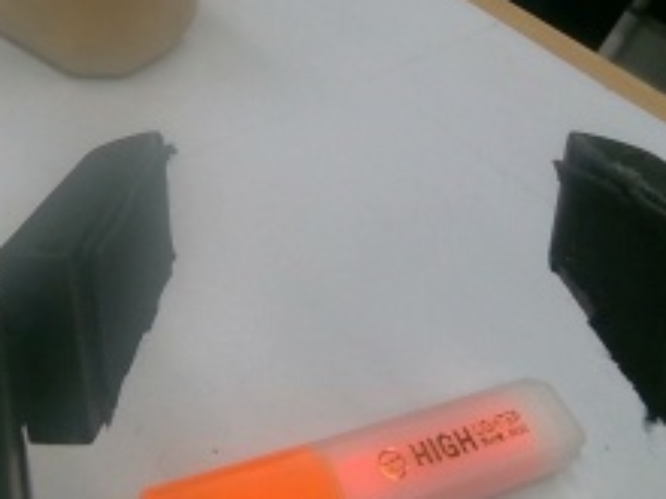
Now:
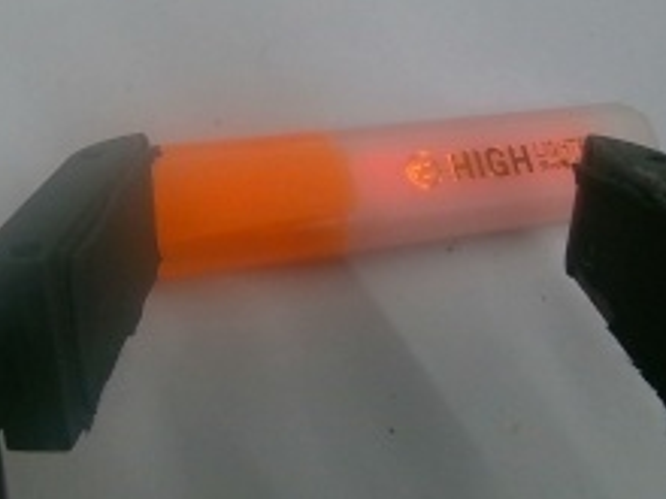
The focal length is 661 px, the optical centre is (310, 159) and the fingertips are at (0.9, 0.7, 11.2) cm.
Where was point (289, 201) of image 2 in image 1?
out of view
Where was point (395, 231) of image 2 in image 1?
out of view
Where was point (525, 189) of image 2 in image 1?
[475, 465]
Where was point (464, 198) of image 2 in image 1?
[429, 481]
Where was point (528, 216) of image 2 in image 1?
[484, 488]
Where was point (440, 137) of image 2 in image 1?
[399, 432]
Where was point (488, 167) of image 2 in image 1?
[442, 451]
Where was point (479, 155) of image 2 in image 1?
[433, 442]
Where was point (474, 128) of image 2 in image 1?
[422, 419]
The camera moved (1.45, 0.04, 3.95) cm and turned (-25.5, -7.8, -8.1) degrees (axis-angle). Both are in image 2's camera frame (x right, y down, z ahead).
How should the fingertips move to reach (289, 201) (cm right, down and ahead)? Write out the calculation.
Same point in image 1: out of view, so can't triangulate
Estimated depth ≈ 11.9 cm
Right of the camera = (x - centre x) × depth / focal length = (289 - 310) × 11.9 / 661 = -0.4 cm
Down from the camera = (y - centre y) × depth / focal length = (201 - 159) × 11.9 / 661 = 0.8 cm
From the fingertips = (right, down, depth) - fingertips = (-0.4, 0.8, 11.9) - (0.9, 0.7, 11.2) = (-1.3, 0.1, 0.7) cm
Between the fingers? maybe
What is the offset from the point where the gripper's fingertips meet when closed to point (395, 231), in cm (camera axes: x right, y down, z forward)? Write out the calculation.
Same point in image 1: out of view, so can't triangulate
Estimated depth ≈ 12.7 cm
Right of the camera = (x - centre x) × depth / focal length = (395 - 310) × 12.7 / 661 = 1.6 cm
Down from the camera = (y - centre y) × depth / focal length = (231 - 159) × 12.7 / 661 = 1.4 cm
From the fingertips = (right, down, depth) - fingertips = (1.6, 1.4, 12.7) - (0.9, 0.7, 11.2) = (0.7, 0.7, 1.5) cm
Between the fingers? maybe
